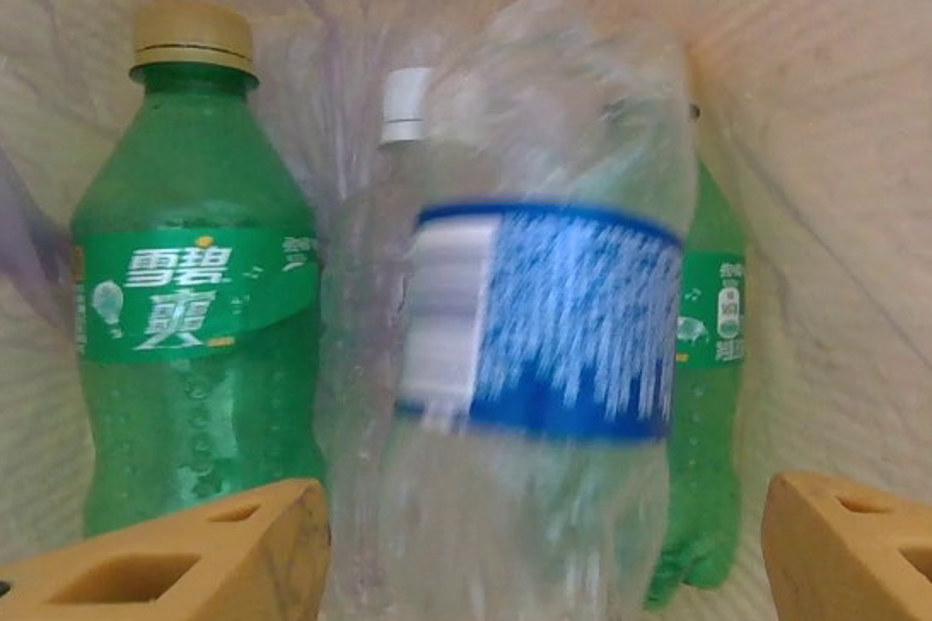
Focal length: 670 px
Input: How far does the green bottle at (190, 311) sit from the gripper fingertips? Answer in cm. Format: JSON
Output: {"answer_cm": 11.4}
